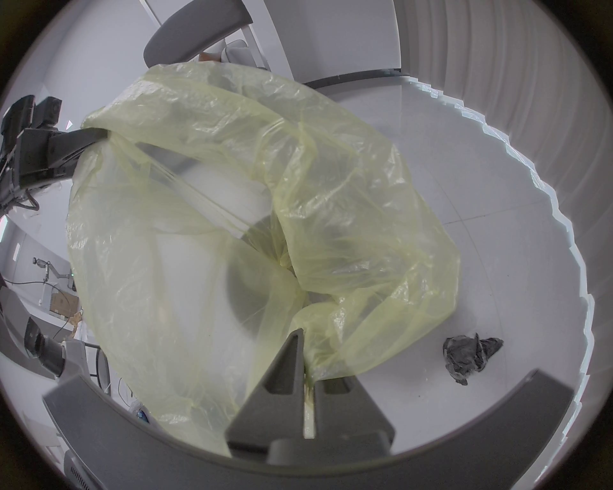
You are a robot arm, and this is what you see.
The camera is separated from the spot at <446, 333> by 11.7 inches.
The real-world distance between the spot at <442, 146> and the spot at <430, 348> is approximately 31.9 inches.
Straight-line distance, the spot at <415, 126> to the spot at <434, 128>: 4.1 inches.
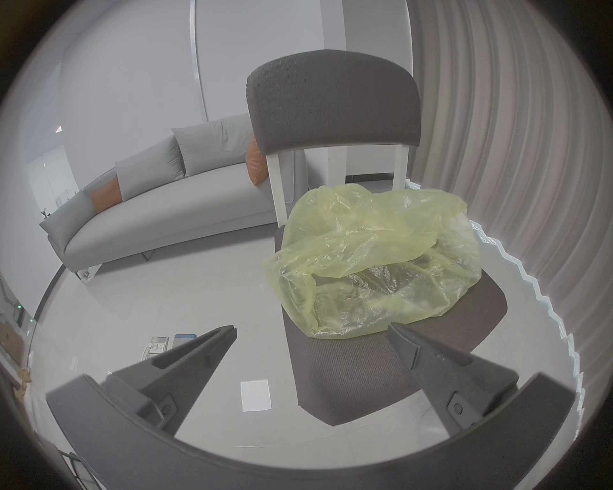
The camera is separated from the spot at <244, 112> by 44.6 inches.
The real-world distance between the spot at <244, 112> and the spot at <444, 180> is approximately 76.1 inches.
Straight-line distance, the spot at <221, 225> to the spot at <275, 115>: 31.9 inches.
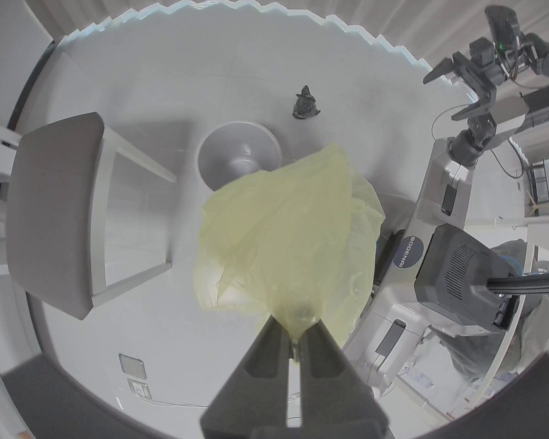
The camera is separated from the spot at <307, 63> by 29.6 inches.
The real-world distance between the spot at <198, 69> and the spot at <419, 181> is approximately 50.5 inches.
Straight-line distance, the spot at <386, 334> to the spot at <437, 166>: 17.0 inches.
